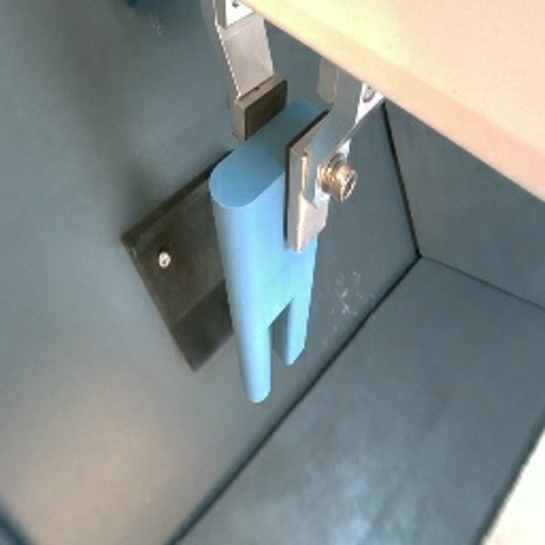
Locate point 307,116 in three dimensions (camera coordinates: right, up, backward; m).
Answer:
(0.018, 0.051, -0.143)

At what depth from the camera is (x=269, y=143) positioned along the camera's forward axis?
5.32 inches

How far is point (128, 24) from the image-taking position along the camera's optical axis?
0.276 metres

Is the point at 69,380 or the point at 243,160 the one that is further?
the point at 69,380

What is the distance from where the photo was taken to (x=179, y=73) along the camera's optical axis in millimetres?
299

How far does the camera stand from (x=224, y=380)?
0.353m

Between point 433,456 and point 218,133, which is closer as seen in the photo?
point 218,133

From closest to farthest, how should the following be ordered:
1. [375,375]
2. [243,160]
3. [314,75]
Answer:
[243,160] → [314,75] → [375,375]

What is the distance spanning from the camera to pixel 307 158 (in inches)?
4.54

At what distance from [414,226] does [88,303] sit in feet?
1.328

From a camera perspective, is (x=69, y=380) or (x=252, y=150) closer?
(x=252, y=150)

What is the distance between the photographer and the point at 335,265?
0.410m

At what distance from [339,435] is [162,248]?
0.251 meters

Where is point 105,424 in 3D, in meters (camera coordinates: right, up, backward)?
(-0.146, -0.104, -0.300)

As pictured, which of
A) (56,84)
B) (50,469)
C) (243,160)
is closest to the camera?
(243,160)

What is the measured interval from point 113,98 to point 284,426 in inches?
11.94

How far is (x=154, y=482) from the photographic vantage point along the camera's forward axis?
0.328 metres

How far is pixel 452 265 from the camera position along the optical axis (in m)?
0.464

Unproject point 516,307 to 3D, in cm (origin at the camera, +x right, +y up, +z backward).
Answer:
(34.1, -3.6, -44.9)

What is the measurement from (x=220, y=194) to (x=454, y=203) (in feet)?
1.344

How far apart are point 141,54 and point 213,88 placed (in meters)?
0.066

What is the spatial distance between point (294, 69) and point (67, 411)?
33.2cm

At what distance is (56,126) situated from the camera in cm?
25.9
